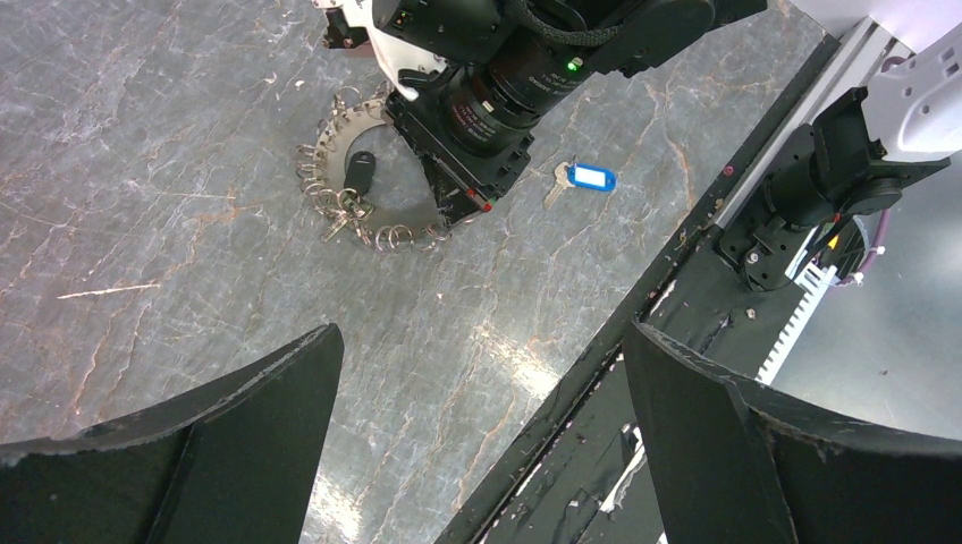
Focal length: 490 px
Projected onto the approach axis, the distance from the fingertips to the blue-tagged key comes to 29.0 centimeters.
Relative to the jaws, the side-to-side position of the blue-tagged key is 9.9 centimeters right.
